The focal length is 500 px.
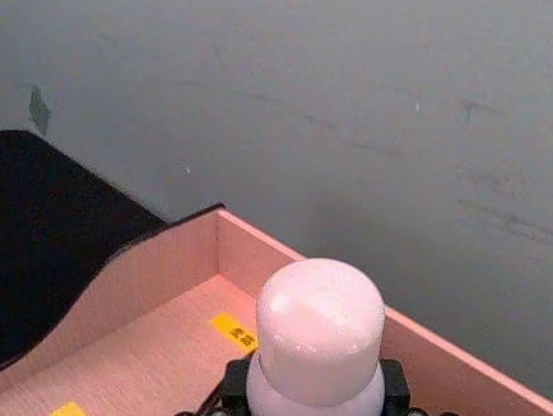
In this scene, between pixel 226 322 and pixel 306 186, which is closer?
pixel 226 322

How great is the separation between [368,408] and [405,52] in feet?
0.77

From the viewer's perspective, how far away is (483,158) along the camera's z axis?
0.30 m

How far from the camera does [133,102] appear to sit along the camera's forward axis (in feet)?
1.79

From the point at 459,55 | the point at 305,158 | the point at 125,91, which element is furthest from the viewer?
the point at 125,91

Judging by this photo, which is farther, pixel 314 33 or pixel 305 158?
pixel 305 158

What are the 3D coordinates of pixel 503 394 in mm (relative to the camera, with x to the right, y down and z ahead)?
(104, 85, 223)

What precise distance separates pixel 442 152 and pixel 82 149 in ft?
1.70

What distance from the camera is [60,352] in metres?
0.29

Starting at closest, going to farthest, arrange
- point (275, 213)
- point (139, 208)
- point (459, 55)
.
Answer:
1. point (459, 55)
2. point (275, 213)
3. point (139, 208)

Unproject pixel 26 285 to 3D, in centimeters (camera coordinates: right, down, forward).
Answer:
(-23.6, 7.3, 47.5)

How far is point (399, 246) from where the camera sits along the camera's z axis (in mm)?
364

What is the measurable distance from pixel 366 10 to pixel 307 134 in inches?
4.09

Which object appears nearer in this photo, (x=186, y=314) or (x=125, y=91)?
(x=186, y=314)

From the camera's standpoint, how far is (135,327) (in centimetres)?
31.6

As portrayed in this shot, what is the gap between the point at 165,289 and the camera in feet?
1.08

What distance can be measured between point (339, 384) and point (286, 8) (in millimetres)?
297

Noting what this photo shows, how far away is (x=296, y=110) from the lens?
1.268 ft

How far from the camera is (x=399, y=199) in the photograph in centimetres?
34.9

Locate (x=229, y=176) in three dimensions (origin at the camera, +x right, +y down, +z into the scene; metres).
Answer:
(-0.044, -0.029, 0.476)

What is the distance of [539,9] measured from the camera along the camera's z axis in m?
0.25

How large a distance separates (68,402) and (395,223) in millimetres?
236

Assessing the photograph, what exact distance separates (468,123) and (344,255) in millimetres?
155
